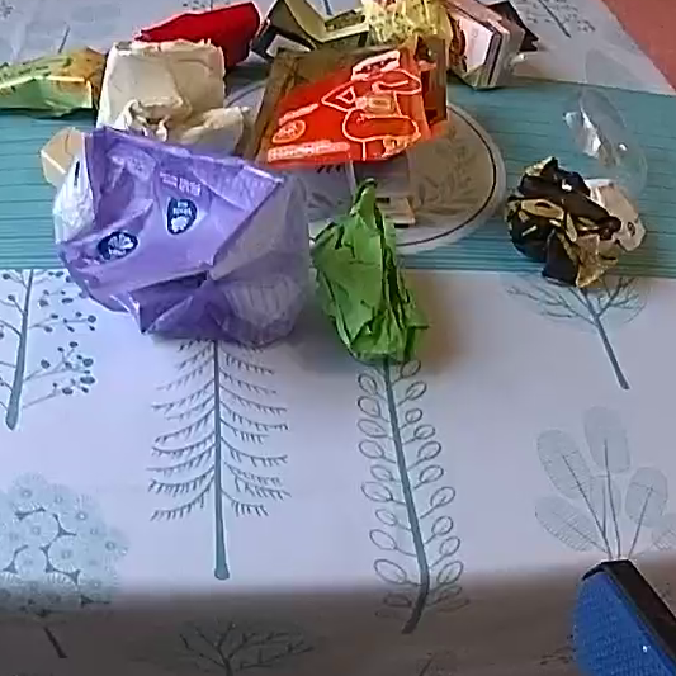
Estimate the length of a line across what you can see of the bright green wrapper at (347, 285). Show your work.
True size ≈ 4.4 cm
Edges: (317, 297), (400, 266)
Size in pixels = √((400 - 317)² + (297 - 266)²) = 89 px
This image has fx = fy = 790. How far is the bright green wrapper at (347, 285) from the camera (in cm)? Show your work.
Distance from the camera = focal length · true size / size in pixels = 790 · 4.4 / 89 = 39.1 cm
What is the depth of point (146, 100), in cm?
45.4
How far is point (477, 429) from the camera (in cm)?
37.5
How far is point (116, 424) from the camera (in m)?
0.369
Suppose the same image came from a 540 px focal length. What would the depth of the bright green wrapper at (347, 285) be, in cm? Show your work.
Distance from the camera = focal length · true size / size in pixels = 540 · 4.4 / 89 = 26.7 cm
